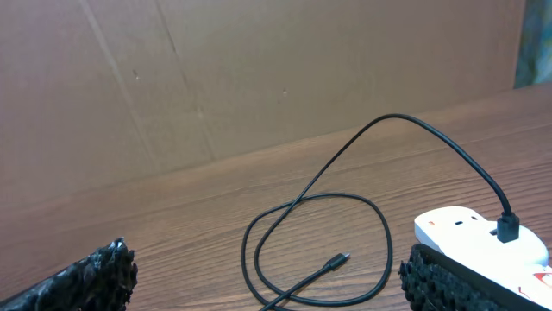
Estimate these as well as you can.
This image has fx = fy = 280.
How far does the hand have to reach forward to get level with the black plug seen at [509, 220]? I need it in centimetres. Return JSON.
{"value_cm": 9.7}

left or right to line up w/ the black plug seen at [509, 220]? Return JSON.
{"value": "right"}

